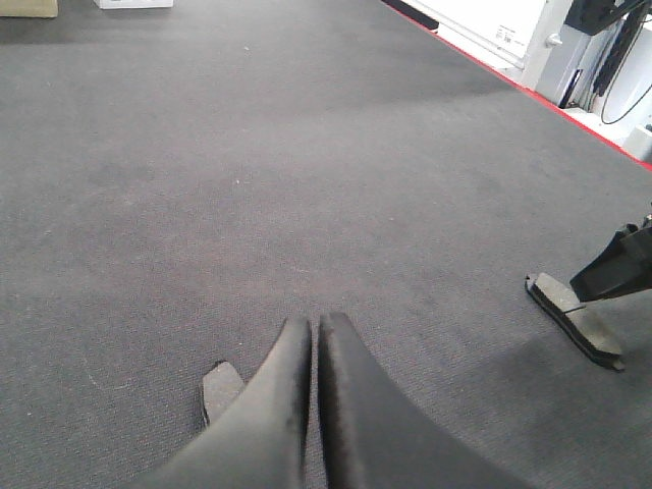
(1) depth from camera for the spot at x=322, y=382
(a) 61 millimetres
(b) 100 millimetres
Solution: b
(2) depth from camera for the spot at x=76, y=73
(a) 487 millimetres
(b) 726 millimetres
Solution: b
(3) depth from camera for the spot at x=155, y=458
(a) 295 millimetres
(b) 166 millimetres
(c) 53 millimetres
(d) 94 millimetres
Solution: a
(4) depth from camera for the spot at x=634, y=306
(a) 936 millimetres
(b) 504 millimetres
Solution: b
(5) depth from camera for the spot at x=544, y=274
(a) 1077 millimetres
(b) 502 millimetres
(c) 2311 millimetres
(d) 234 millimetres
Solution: b
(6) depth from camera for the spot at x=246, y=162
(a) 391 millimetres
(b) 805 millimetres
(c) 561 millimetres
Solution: c
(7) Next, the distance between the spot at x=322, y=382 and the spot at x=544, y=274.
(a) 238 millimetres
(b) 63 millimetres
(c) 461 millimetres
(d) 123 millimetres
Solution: c
